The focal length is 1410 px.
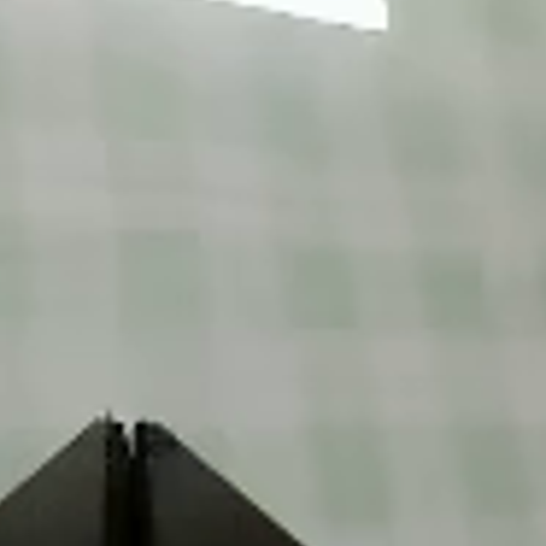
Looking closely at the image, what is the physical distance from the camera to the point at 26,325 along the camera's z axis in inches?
19.80

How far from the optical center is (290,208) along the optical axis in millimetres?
595

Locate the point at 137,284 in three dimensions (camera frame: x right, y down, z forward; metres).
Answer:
(-0.052, 0.005, 0.537)

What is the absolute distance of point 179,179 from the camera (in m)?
0.565

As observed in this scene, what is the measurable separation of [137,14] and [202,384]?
158mm

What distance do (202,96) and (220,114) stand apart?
1.0 cm

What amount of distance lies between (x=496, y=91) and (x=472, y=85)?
0.015 meters

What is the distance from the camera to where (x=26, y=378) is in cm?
49.6

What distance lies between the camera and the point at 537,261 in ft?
2.204

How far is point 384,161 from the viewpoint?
63.6 cm

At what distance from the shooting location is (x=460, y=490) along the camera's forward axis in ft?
1.957

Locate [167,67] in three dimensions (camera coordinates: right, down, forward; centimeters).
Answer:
(-4.4, -8.5, 58.1)

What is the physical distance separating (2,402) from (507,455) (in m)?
0.237

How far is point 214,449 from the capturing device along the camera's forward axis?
1.743 ft

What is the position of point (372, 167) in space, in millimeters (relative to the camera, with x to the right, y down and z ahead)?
(44, -47, 631)

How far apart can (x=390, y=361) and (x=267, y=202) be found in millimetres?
85

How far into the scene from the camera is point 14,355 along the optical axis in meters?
0.496
